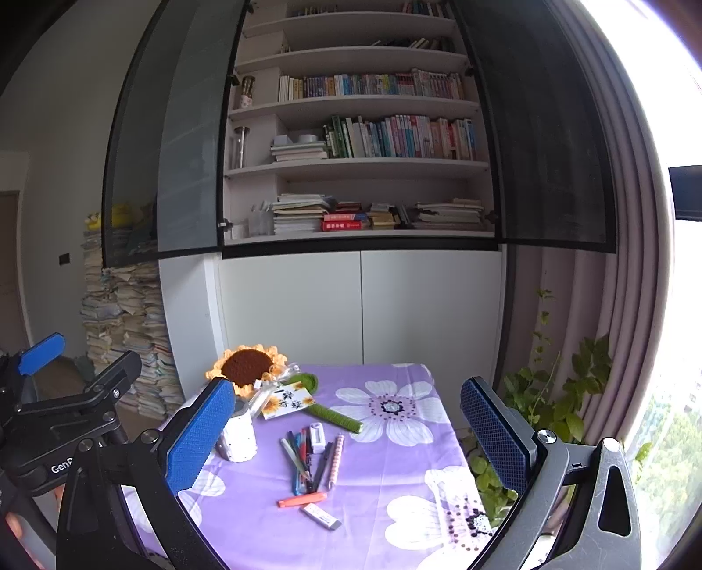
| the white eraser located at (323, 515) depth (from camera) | 10.6 inches |
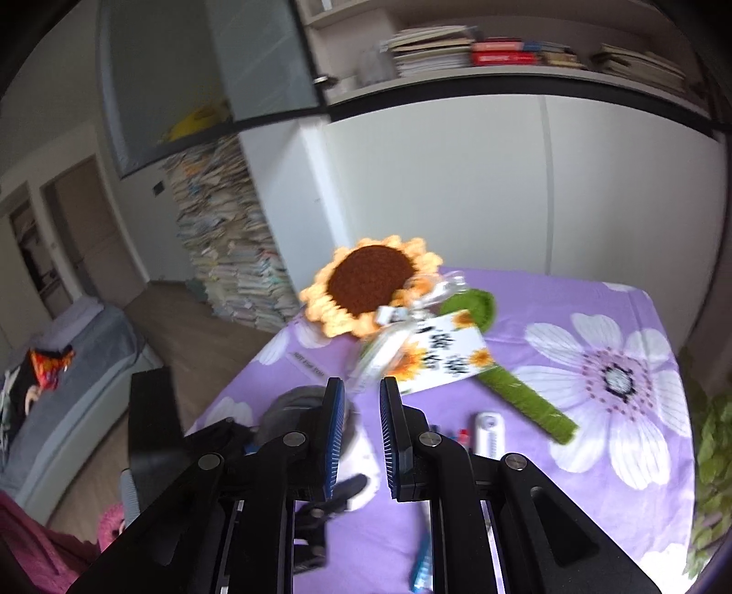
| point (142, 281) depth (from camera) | 113.8 inches |
